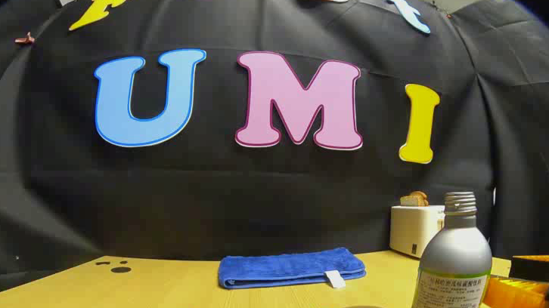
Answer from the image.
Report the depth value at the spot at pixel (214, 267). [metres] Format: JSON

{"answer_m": 0.552}

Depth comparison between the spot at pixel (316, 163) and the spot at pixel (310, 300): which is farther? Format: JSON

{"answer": "spot at pixel (316, 163)"}

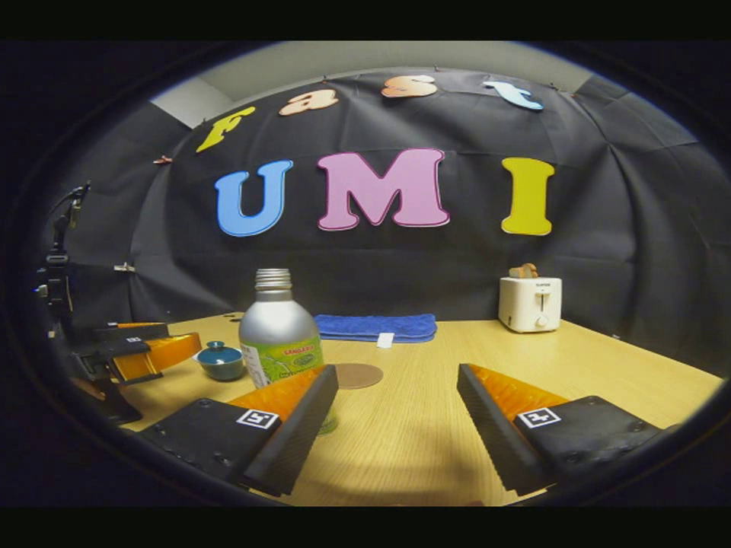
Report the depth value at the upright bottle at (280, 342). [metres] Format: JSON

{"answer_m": 0.150}

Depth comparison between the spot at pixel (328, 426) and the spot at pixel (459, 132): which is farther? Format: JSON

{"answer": "spot at pixel (459, 132)"}

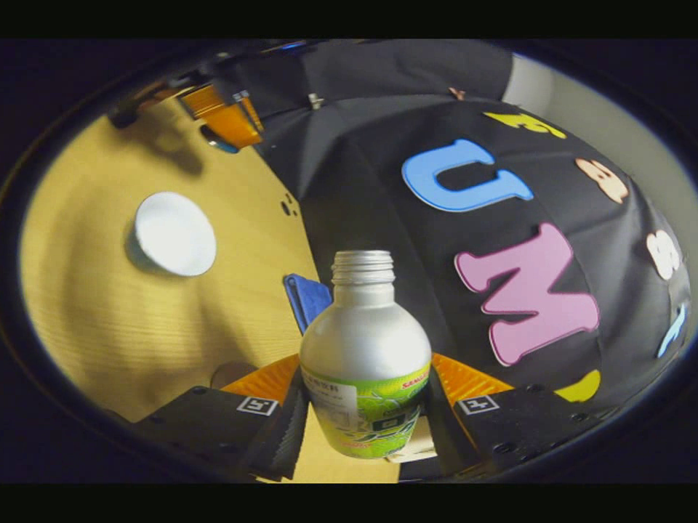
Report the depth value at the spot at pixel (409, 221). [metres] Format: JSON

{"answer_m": 0.524}

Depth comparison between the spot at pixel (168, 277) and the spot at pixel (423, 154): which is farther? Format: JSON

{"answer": "spot at pixel (423, 154)"}

